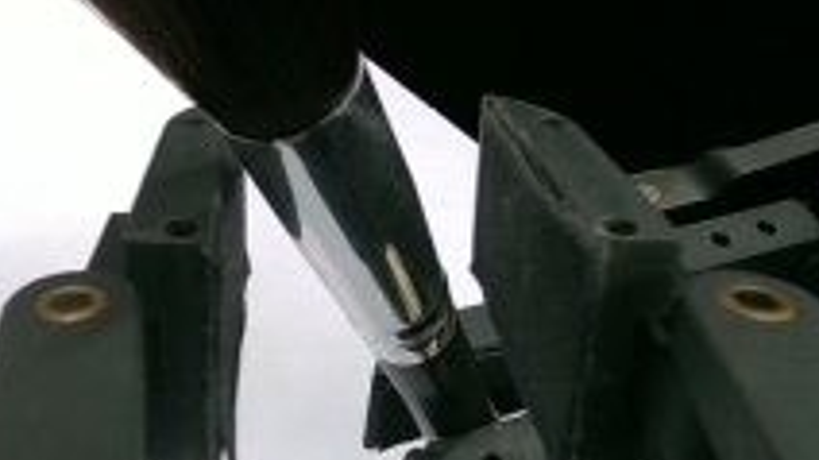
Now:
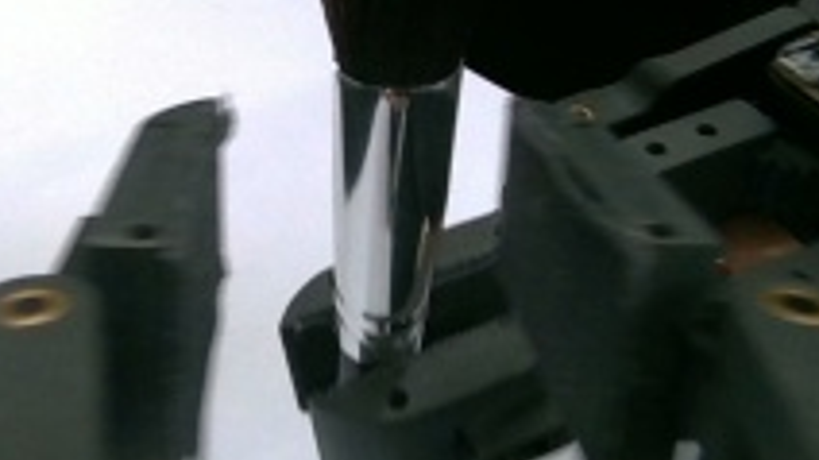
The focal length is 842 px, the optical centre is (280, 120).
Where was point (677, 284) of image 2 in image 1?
on the gripper
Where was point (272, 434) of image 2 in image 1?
out of view
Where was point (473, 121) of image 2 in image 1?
[458, 177]
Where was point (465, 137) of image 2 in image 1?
[450, 191]
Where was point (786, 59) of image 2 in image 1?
out of view
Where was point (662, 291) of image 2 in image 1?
on the gripper
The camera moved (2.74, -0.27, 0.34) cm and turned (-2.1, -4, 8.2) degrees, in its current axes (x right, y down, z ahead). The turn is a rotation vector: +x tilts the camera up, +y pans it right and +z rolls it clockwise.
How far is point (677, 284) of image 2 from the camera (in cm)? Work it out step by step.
In image 1: it moves with the camera, so can't triangulate
Depth ≈ 7.2 cm
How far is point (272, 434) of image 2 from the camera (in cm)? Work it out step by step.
In image 1: out of view, so can't triangulate
Depth ≈ 25.0 cm
